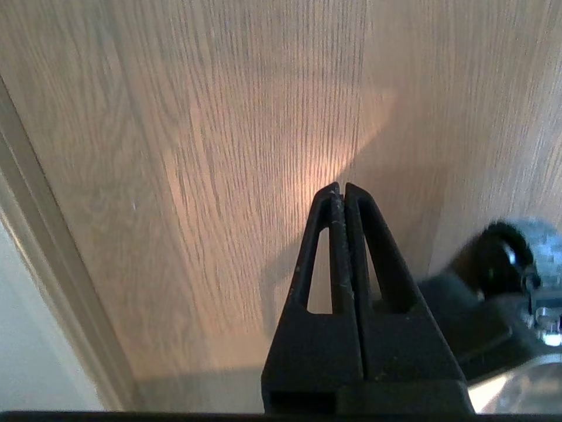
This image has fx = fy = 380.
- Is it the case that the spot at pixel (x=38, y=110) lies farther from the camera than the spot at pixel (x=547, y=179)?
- No
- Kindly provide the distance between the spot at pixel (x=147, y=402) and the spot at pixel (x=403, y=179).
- 59.3 centimetres
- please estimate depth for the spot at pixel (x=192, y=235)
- 51.8 centimetres
